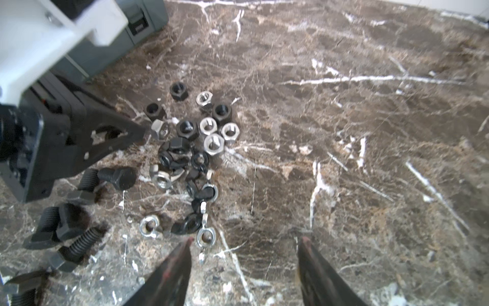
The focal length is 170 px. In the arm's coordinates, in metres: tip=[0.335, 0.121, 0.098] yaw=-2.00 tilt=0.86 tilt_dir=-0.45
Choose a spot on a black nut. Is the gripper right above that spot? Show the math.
Black nut: pixel (179, 92)
Going straight down, the gripper lands at: (242, 240)
Gap right in the image ≈ -0.084 m
Gap up in the image ≈ 0.160 m
Image right, in the arm's axes = (cos(yaw), sin(yaw)) = (cos(-2.00), sin(-2.00)) = (-0.416, -0.909)
Image up, in the arm's axes = (-sin(yaw), cos(yaw)) = (0.909, -0.416)
Move = gap right × image right + gap up × image up = -0.084 × (-0.416, -0.909) + 0.160 × (0.909, -0.416) = (0.180, 0.010) m
New position = tip + move = (0.335, 0.121) + (0.180, 0.010) = (0.515, 0.131) m
Distance to move = √(0.180² + 0.010²) = 0.180 m
Lined up (within 0.02 m)? 0.180 ≥ 0.02, so no
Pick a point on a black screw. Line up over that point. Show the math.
Black screw: pixel (121, 176)
Going straight down, the gripper lands at: (242, 240)
Gap right in the image ≈ -0.125 m
Gap up in the image ≈ 0.055 m
Image right, in the arm's axes = (cos(yaw), sin(yaw)) = (cos(-2.00), sin(-2.00)) = (-0.416, -0.909)
Image up, in the arm's axes = (-sin(yaw), cos(yaw)) = (0.909, -0.416)
Move = gap right × image right + gap up × image up = -0.125 × (-0.416, -0.909) + 0.055 × (0.909, -0.416) = (0.102, 0.091) m
New position = tip + move = (0.335, 0.121) + (0.102, 0.091) = (0.437, 0.212) m
Distance to move = √(0.102² + 0.091²) = 0.137 m
Lined up already (within 0.02 m)? 0.137 ≥ 0.02, so no
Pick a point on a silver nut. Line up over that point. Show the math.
Silver nut: pixel (214, 140)
Going straight down, the gripper lands at: (242, 240)
Gap right in the image ≈ -0.035 m
Gap up in the image ≈ 0.103 m
Image right, in the arm's axes = (cos(yaw), sin(yaw)) = (cos(-2.00), sin(-2.00)) = (-0.416, -0.909)
Image up, in the arm's axes = (-sin(yaw), cos(yaw)) = (0.909, -0.416)
Move = gap right × image right + gap up × image up = -0.035 × (-0.416, -0.909) + 0.103 × (0.909, -0.416) = (0.108, -0.011) m
New position = tip + move = (0.335, 0.121) + (0.108, -0.011) = (0.443, 0.110) m
Distance to move = √(0.108² + (-0.011)²) = 0.109 m
Lined up already (within 0.02 m)? 0.109 ≥ 0.02, so no
